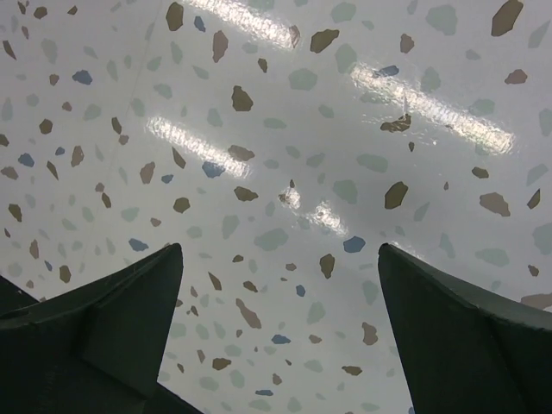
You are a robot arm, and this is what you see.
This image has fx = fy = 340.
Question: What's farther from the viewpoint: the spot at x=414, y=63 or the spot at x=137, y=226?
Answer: the spot at x=137, y=226

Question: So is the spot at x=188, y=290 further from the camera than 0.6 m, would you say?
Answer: no

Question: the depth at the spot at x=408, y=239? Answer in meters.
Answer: 0.235 m

